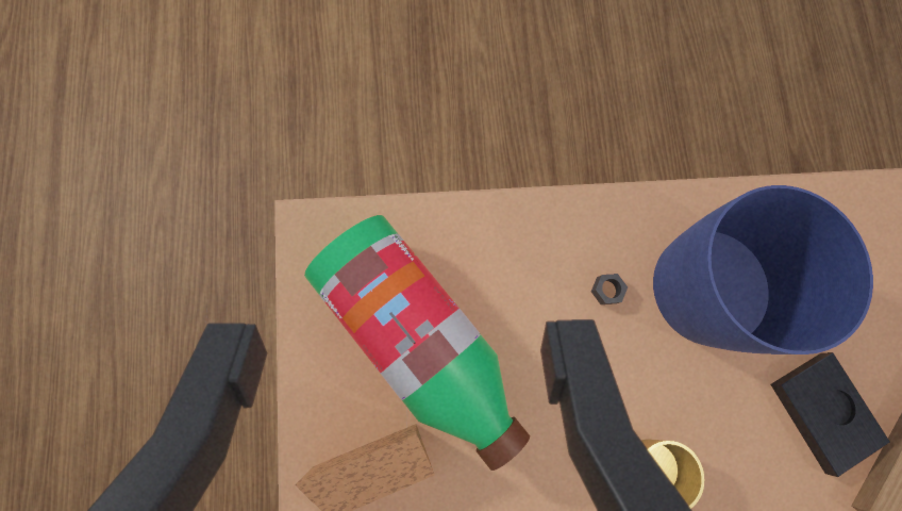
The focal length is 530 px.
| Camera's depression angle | 78° |
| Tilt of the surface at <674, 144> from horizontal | 0° |
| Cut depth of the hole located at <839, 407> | 0.4 cm |
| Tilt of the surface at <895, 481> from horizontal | 0° |
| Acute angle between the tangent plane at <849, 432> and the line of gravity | 90° |
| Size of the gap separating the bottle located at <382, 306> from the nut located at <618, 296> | 8.4 cm |
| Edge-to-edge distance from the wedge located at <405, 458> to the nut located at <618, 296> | 14.5 cm |
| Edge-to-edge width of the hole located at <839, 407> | 2.2 cm |
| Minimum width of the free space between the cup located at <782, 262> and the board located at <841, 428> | 3.3 cm |
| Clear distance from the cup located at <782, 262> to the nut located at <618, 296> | 2.0 cm |
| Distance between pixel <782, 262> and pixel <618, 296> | 11.0 cm |
